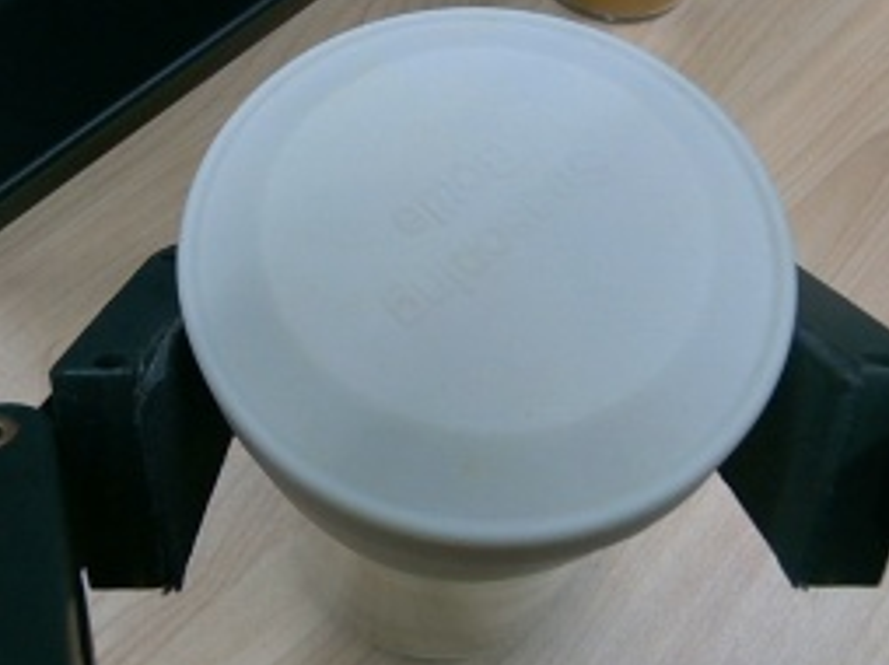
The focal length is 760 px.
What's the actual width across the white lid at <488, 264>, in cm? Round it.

Approximately 7 cm

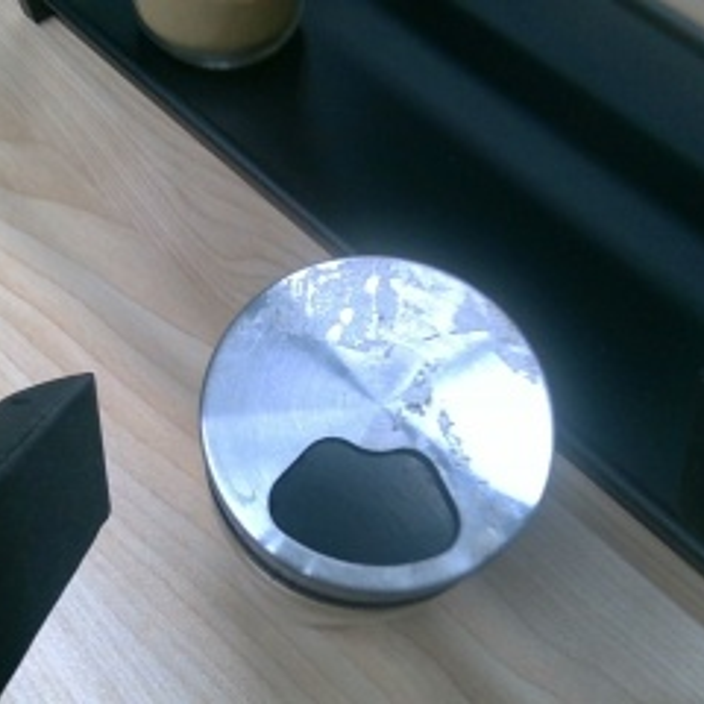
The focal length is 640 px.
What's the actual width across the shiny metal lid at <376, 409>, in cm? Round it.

Approximately 6 cm

